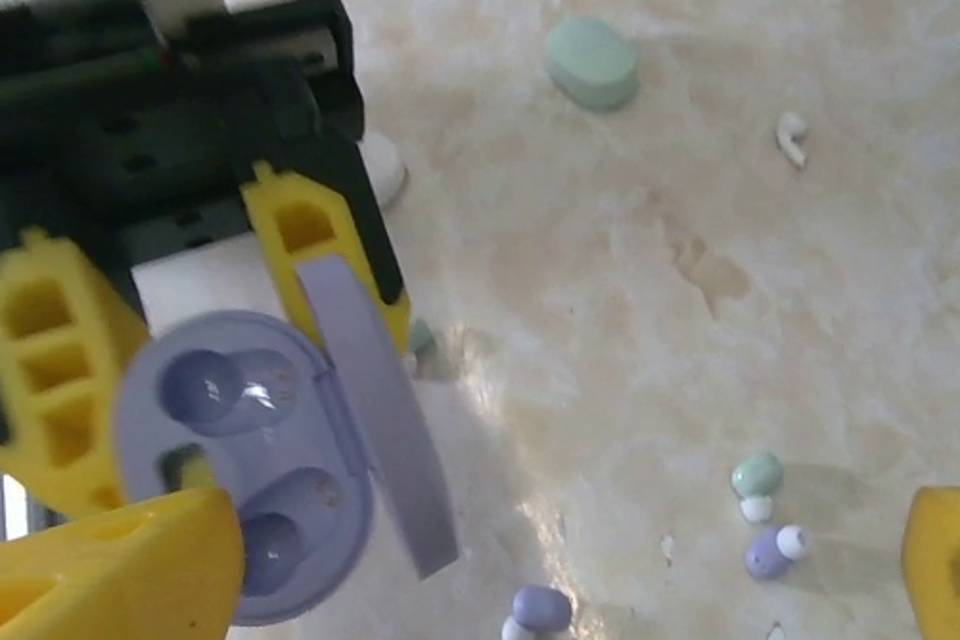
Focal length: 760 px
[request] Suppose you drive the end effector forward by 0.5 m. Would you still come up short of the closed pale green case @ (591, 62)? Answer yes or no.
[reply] no
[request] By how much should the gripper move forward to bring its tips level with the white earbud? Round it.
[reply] 0.32 m
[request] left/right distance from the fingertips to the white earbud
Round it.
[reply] right: 0.12 m
